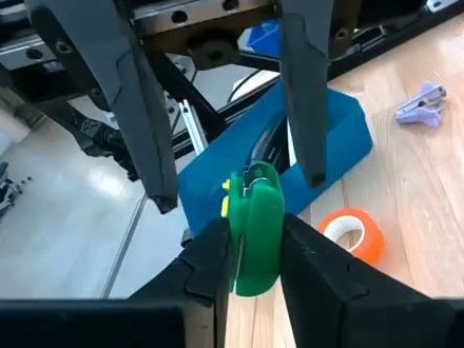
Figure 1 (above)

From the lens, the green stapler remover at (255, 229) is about 9.3 cm away.
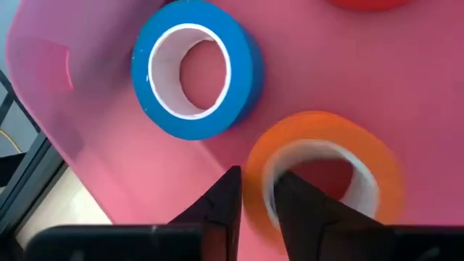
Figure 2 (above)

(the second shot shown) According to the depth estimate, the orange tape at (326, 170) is 10.6 cm from the camera.
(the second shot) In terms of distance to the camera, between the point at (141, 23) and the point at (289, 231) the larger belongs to the point at (141, 23).
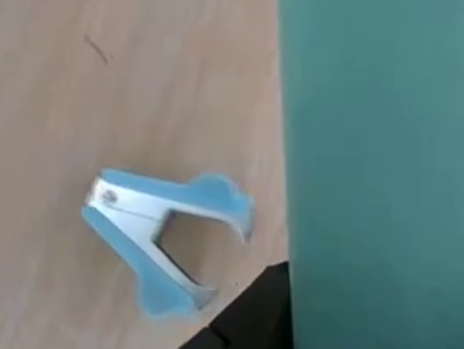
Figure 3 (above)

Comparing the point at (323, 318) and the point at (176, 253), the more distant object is the point at (176, 253).
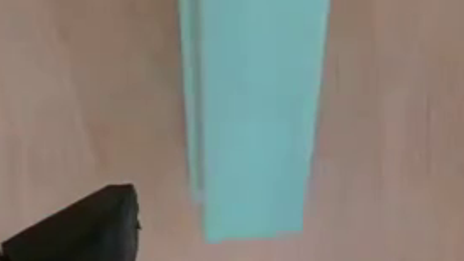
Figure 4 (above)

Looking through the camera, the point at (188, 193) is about 19.3 cm away.
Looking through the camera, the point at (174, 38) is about 16.6 cm away.
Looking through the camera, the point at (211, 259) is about 20.8 cm away.
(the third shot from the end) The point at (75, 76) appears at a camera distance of 10.4 cm.
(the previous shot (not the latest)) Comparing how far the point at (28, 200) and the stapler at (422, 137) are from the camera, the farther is the point at (28, 200).
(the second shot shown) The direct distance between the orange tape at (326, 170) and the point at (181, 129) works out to 7.0 cm.
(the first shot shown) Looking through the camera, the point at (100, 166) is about 374.0 cm away.
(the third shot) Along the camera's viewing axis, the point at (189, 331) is 20.0 cm out.
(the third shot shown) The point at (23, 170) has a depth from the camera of 19.2 cm.
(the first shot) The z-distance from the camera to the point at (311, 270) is 7.4 cm.
